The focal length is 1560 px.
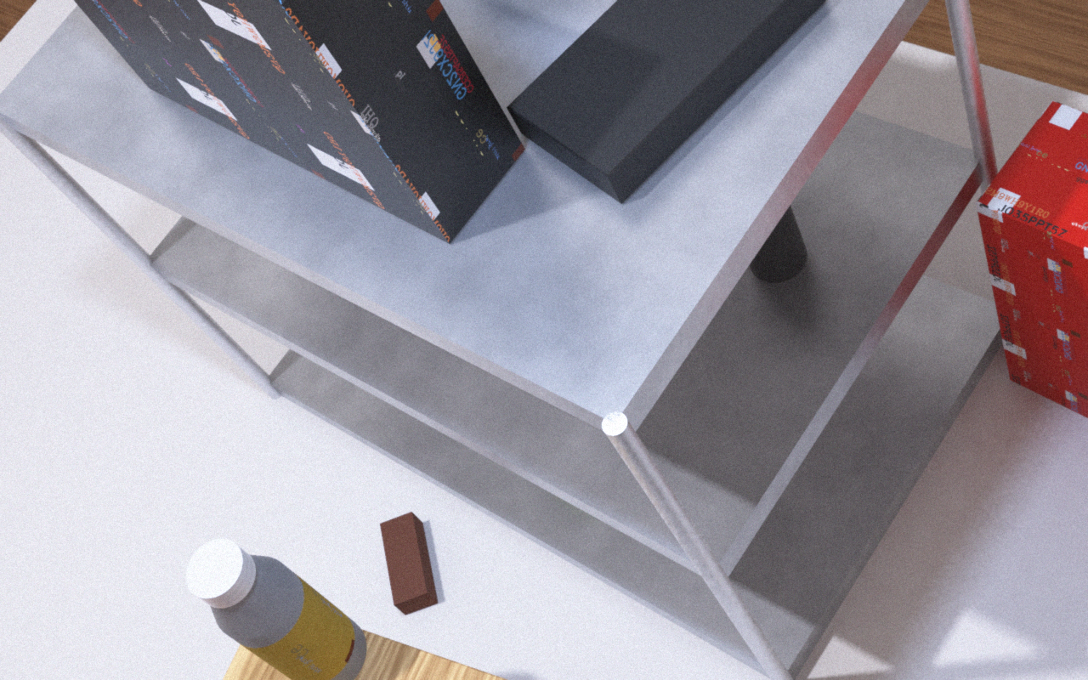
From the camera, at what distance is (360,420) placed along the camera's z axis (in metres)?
1.035

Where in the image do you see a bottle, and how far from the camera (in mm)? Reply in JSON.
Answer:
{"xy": [275, 614], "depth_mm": 751}

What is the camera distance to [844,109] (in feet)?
2.142

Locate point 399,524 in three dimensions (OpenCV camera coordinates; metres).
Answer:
(-0.091, 0.116, 0.983)

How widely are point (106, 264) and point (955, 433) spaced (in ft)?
2.187

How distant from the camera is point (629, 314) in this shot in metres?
0.625

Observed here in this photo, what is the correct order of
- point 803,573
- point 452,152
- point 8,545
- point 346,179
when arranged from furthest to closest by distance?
point 8,545 > point 803,573 > point 346,179 > point 452,152

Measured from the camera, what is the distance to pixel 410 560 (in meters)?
0.967

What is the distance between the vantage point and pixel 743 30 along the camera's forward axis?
0.653 m

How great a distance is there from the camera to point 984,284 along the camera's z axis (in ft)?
3.115

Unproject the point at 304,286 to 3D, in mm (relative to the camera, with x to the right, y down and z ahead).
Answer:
(-138, -31, 901)

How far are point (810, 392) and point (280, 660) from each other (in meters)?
0.294

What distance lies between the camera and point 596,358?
620mm

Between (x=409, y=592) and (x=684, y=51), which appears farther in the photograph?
(x=409, y=592)

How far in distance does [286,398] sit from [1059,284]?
53.7 cm

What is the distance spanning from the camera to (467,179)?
2.184 feet

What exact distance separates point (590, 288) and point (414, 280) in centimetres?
8.2

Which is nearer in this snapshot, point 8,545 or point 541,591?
point 541,591
